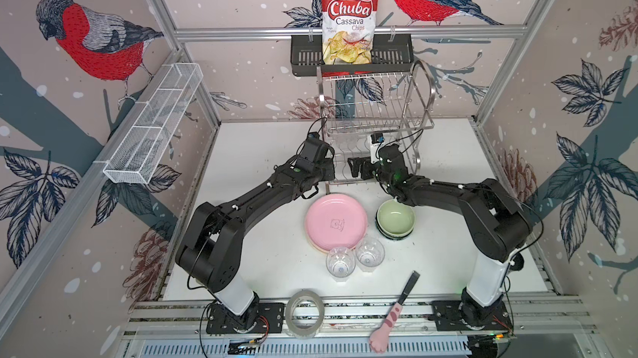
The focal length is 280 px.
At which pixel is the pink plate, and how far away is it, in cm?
(334, 220), 90.8 cm
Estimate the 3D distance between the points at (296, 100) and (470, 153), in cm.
75.8
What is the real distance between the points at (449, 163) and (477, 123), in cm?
31.4
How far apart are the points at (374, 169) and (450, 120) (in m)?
0.597
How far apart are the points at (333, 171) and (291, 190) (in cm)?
22.0
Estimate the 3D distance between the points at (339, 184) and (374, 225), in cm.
18.0
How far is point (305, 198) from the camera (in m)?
0.730
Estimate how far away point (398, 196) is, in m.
0.724
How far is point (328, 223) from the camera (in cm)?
90.3
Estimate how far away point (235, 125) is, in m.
1.252
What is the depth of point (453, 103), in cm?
122.2
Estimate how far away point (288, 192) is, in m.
0.597
